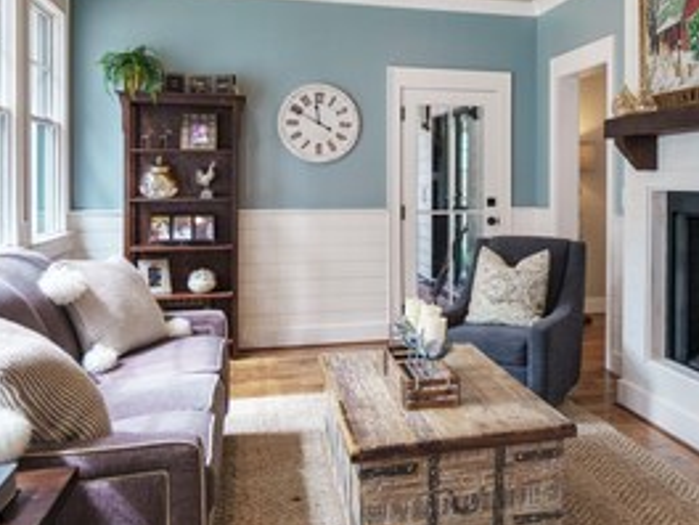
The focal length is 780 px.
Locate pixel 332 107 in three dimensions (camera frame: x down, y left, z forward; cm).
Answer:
(-118, 10, 598)

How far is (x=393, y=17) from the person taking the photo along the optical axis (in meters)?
5.95

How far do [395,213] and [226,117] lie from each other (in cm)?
140

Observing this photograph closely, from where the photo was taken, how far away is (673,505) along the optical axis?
2856 millimetres

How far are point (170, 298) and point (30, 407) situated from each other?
3.66 m

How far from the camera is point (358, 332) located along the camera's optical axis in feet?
20.2

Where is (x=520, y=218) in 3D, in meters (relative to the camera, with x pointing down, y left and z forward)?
(-0.35, -1.38, 6.14)

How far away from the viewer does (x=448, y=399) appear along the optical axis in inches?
107

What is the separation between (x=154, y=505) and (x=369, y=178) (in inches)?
167

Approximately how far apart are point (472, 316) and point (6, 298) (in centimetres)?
230

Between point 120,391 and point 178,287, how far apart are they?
2911mm

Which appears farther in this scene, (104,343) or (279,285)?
(279,285)

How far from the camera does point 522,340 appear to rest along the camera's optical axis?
3.98 metres

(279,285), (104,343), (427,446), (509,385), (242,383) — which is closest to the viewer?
(427,446)

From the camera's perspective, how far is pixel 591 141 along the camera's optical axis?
275 inches

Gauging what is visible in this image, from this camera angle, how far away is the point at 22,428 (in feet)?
6.40

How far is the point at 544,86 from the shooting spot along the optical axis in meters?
5.93

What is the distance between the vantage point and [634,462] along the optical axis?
10.8 ft

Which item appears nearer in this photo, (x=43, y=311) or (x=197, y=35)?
(x=43, y=311)

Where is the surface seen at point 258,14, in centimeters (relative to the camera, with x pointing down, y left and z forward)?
(-182, 63, 587)

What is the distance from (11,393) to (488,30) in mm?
4858

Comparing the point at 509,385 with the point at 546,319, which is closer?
the point at 509,385

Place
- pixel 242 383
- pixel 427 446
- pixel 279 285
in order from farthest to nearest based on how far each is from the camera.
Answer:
pixel 279 285
pixel 242 383
pixel 427 446
